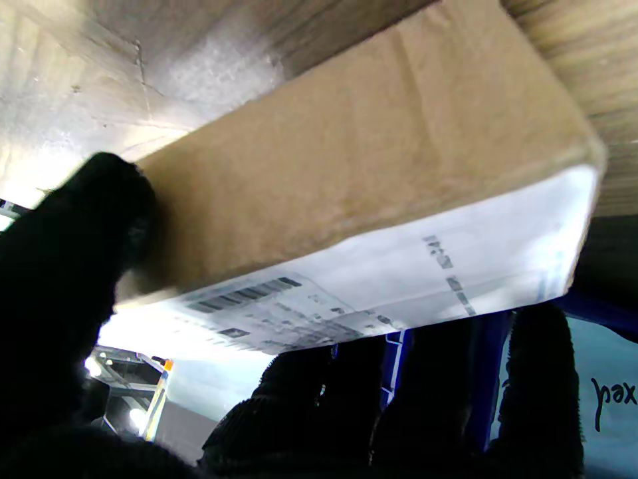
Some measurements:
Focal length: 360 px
(1) Camera distance of pixel [13, 47]? In inches, please. A rough figure will do.
Solution: 6
(2) distance camera pixel [254, 25]
In inches, please. A rough figure will do.
Solution: 4
(3) Can you measure pixel [47, 279] to pixel [109, 182]? In inches, please. A rough figure will do.
Solution: 1
(4) What distance separates pixel [151, 134] from the camera? In inches, please. A rough figure will do.
Solution: 7
